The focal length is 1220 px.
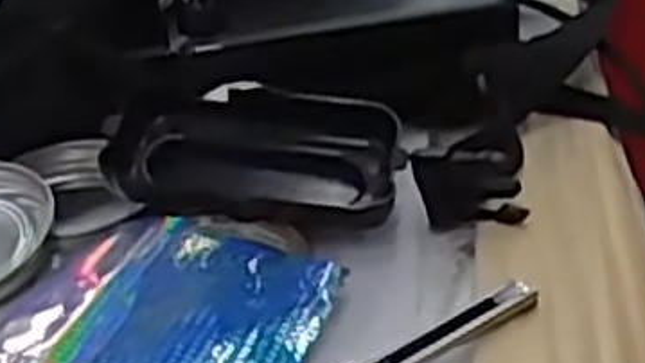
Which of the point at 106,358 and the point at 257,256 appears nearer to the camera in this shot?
the point at 106,358

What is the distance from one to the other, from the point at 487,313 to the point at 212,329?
89 millimetres

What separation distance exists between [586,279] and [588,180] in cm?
7.0

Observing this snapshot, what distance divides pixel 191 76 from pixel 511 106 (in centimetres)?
13.9

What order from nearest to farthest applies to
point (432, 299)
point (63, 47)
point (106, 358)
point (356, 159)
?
point (106, 358), point (432, 299), point (356, 159), point (63, 47)

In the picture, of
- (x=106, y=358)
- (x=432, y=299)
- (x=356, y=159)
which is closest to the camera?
(x=106, y=358)

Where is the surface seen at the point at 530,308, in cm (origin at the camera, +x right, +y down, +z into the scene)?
(6.7, 4.1, 39.9)

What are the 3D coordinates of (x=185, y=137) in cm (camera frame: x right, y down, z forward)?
(-5.4, -1.7, 48.4)

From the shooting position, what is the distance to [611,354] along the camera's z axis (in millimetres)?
386

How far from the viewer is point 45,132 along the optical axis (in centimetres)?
52.4

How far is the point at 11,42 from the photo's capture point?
0.539m

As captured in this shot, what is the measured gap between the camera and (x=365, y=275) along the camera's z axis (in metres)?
0.440

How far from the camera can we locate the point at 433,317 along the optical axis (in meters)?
0.423

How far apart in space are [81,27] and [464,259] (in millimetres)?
220

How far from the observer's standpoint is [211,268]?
1.395 ft

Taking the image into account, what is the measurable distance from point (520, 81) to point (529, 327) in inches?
5.90

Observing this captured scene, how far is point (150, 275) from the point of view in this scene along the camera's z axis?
0.424 meters

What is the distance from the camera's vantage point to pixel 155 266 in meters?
0.427

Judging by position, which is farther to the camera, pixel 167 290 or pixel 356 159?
pixel 356 159

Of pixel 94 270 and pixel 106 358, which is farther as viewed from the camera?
pixel 94 270

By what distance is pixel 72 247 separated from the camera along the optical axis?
0.456 m

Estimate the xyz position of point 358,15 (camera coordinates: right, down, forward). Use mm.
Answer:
(16, -73, 544)
